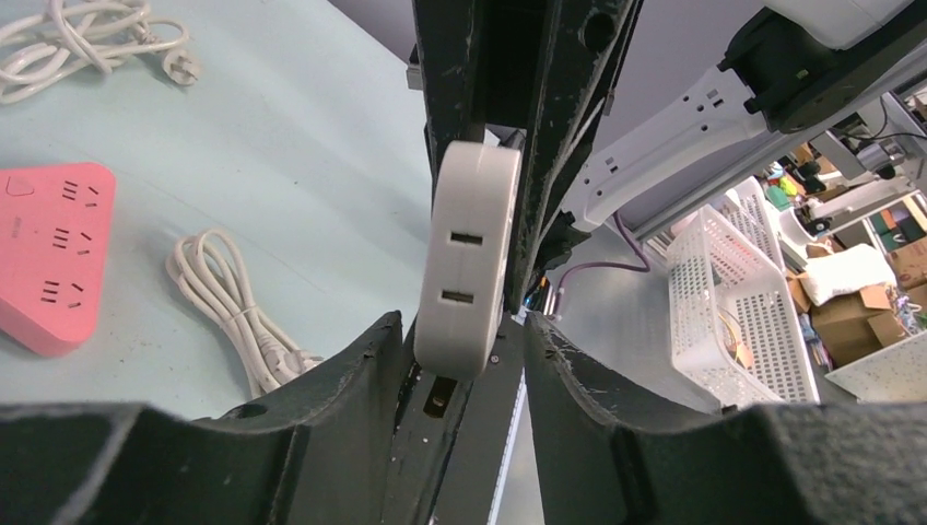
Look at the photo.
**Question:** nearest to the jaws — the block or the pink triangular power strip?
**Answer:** the block

